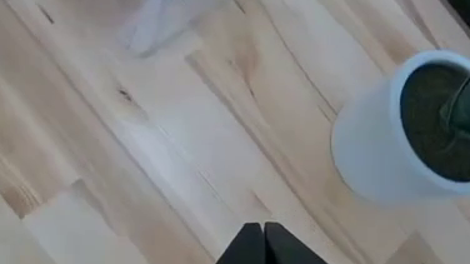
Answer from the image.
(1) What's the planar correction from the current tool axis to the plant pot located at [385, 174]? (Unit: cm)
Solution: 10.0 cm right; 4.1 cm down
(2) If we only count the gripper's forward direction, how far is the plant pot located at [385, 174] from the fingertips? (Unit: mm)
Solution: About 158 mm
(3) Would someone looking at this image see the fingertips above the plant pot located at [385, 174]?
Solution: No
